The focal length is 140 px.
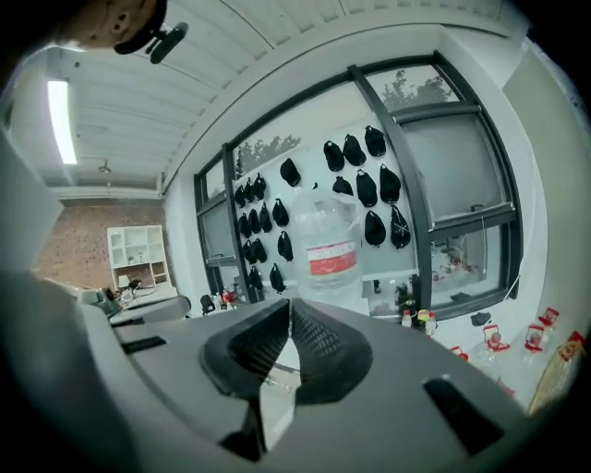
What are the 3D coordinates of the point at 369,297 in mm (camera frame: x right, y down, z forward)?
(613, 538, 1010)

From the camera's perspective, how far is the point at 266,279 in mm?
1453

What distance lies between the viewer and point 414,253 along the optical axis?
0.80 m

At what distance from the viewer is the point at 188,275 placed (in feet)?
5.78

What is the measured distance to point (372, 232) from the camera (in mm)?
893

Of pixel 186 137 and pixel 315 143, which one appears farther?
pixel 186 137

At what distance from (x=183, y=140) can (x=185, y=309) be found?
2477mm

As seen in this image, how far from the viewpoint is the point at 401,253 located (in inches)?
33.38

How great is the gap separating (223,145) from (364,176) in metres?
1.74

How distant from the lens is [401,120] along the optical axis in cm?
67.7

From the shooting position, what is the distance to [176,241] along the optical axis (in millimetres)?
1947

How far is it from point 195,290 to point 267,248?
1.42m

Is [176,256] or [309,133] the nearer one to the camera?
[309,133]

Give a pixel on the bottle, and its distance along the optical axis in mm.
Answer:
[330,249], 462 mm

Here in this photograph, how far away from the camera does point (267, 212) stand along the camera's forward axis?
134.5 centimetres

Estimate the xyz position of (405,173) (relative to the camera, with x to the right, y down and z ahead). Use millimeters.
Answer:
(707, -375, 718)

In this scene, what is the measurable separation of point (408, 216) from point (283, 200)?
1011 mm

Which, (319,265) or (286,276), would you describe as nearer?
(319,265)
